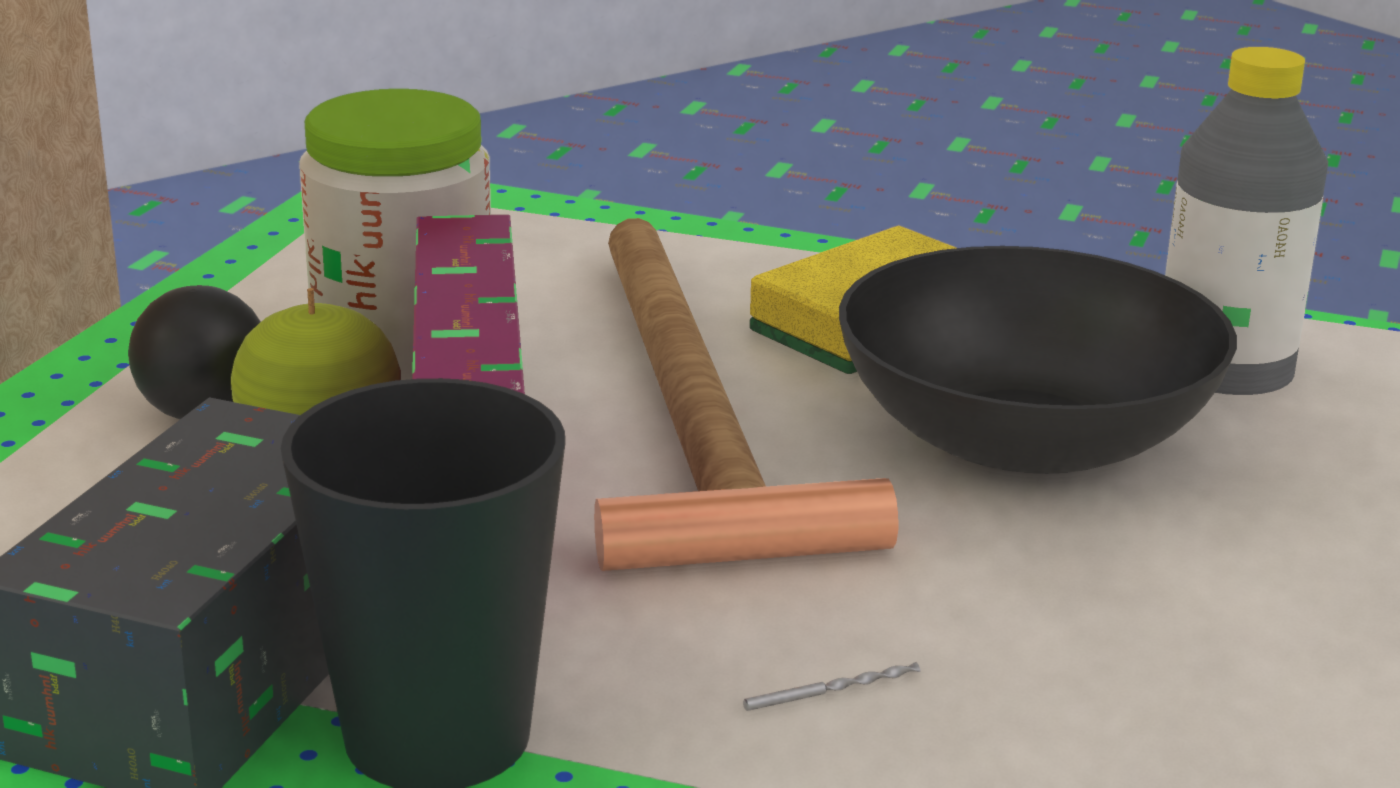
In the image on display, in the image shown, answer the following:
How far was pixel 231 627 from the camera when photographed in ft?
2.100

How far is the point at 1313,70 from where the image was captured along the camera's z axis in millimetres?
4357

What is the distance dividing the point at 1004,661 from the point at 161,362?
35.8cm

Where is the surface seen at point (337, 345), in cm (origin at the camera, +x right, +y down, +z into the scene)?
(-14.1, -1.9, 81.3)

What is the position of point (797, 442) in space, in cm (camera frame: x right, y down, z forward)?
(4.0, 2.0, 86.8)

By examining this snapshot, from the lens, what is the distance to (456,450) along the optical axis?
67.4cm

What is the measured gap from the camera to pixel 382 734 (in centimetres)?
64.3

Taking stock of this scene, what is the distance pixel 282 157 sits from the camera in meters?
3.774

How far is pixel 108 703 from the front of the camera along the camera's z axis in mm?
635

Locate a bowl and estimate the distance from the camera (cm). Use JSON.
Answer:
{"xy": [1035, 354], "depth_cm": 92.1}

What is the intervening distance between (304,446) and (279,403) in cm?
17.2

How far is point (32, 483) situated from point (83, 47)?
0.449 m

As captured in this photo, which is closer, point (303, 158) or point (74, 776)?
point (74, 776)

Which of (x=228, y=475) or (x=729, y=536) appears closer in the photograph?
(x=228, y=475)

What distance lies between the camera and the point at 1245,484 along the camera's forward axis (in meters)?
0.843

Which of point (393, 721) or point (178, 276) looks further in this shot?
point (178, 276)

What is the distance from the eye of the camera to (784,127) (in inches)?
156.37

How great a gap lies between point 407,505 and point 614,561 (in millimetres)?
177
